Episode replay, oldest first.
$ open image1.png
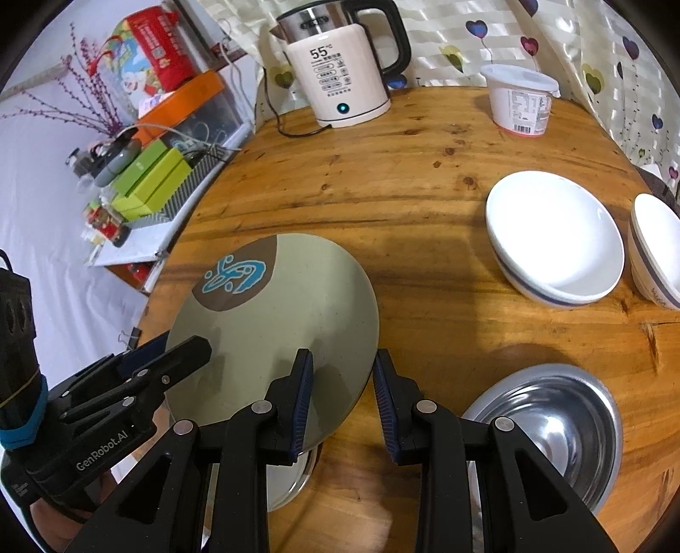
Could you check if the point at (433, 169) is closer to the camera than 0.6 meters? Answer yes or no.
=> yes
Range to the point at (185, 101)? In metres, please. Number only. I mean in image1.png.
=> 0.418
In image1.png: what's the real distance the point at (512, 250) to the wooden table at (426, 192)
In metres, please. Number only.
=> 0.136
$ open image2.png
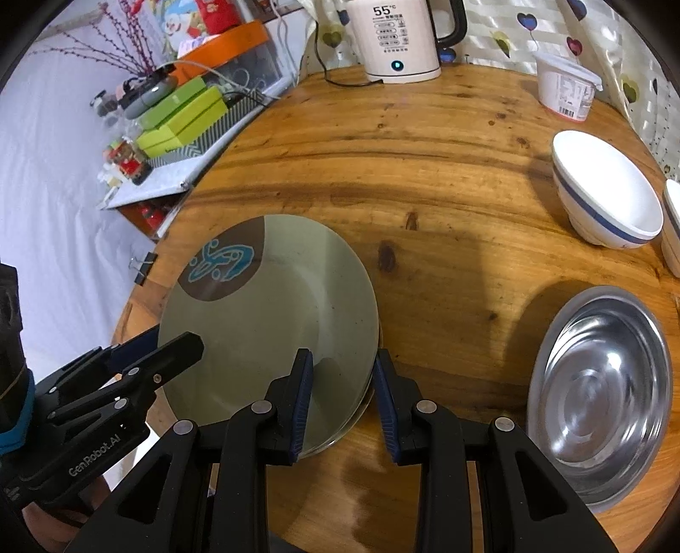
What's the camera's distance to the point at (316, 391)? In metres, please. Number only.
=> 0.121
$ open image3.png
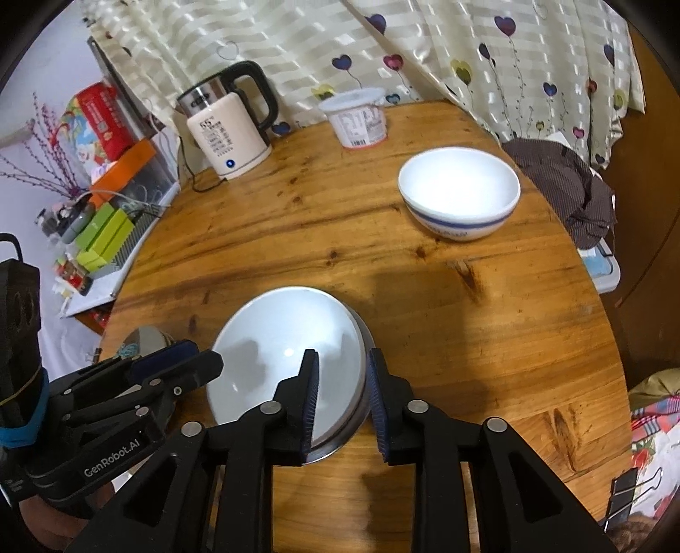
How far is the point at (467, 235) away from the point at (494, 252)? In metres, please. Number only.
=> 0.049
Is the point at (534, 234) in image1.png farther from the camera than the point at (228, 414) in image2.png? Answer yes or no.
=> yes
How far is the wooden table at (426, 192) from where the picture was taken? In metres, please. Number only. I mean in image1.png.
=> 0.253
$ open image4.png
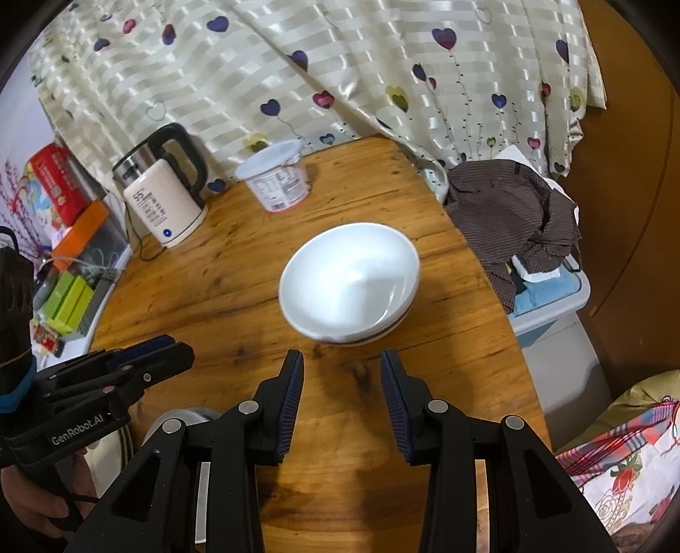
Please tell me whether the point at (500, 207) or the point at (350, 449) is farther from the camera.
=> point at (500, 207)
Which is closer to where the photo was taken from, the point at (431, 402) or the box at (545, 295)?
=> point at (431, 402)
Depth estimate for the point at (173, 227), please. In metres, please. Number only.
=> 0.467
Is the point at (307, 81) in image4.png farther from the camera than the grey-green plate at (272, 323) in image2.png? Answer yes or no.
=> yes
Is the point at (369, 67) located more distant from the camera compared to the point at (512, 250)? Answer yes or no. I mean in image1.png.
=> yes
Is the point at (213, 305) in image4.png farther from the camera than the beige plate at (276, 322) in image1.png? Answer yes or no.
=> yes
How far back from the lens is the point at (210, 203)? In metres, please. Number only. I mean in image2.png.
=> 0.307
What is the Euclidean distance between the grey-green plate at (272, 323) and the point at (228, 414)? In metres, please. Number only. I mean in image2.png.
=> 0.061
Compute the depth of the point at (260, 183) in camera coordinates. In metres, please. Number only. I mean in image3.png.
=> 0.440
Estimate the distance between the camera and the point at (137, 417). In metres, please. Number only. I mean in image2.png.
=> 0.077
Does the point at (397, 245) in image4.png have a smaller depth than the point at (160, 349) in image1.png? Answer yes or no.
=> no
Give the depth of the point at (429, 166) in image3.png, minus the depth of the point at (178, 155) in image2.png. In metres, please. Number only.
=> -0.209
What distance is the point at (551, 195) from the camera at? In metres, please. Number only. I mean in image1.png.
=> 0.141
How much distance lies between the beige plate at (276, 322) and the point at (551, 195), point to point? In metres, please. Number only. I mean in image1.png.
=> 0.219
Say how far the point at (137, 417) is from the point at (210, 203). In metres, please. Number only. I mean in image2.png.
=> 0.298
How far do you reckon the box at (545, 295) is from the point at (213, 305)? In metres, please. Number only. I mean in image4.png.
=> 0.685
